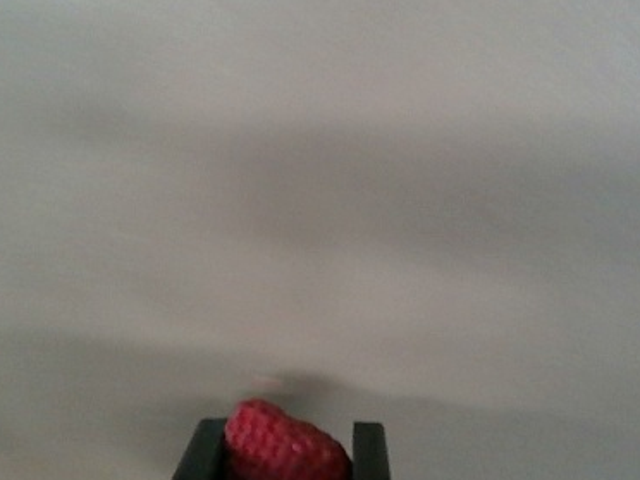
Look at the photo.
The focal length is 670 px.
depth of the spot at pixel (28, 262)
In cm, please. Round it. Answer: Roughly 17cm.
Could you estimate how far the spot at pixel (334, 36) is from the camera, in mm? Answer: It's 158mm away.
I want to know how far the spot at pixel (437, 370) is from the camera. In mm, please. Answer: Close to 183mm.
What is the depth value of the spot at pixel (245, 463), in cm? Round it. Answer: About 15cm from the camera.
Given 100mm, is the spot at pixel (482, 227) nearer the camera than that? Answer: No.
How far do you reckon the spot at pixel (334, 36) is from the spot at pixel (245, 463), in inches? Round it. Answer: ~4in
